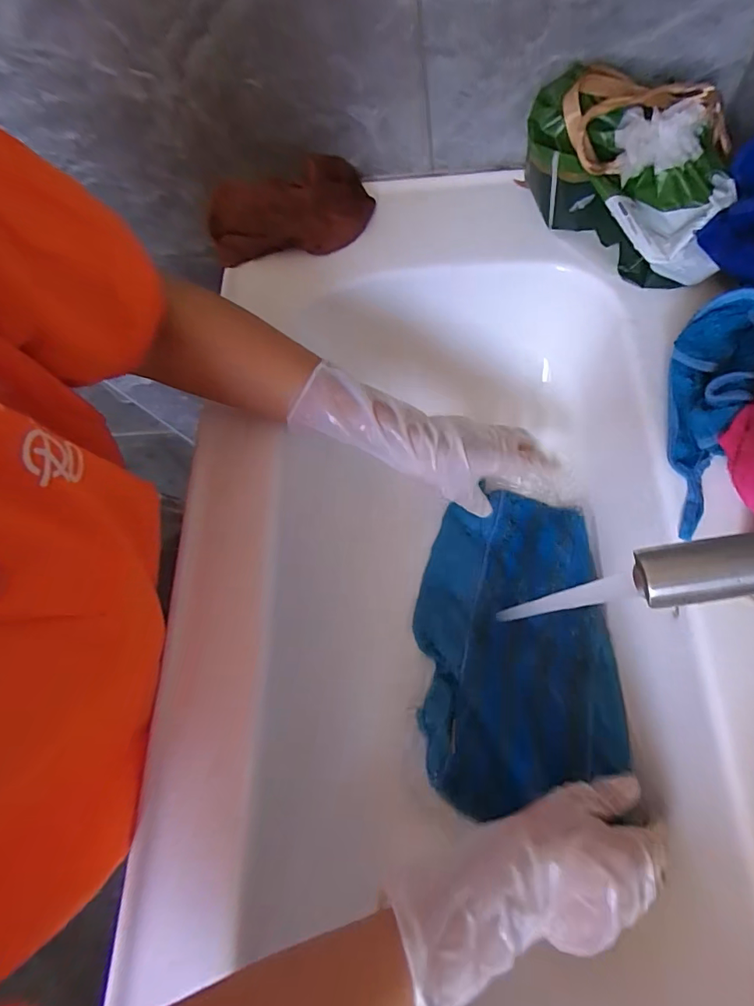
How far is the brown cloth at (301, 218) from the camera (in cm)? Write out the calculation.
Endpoints: (211, 237), (367, 191)
Physical span ≈ 15.8 cm
Span in pixels = sqrt((367 - 211)^2 + (237 - 191)^2) = 163 px
Focal length ≈ 470 px
Distance = focal length * physical span / span in pixels = 470 * 15.8 / 163 = 45.6 cm
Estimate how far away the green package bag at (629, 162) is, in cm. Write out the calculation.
Endpoints: (629, 74), (629, 282)
Physical span ≈ 17.4 cm
Span in pixels = 282 - 74 = 208 px
Distance = focal length * physical span / span in pixels = 470 * 17.4 / 208 = 39.3 cm
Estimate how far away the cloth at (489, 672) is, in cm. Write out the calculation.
Endpoints: (450, 505), (512, 814)
Physical span ≈ 28.9 cm
Span in pixels = sqrt((512 - 450)^2 + (814 - 505)^2) = 315 px
Distance = focal length * physical span / span in pixels = 470 * 28.9 / 315 = 43.1 cm
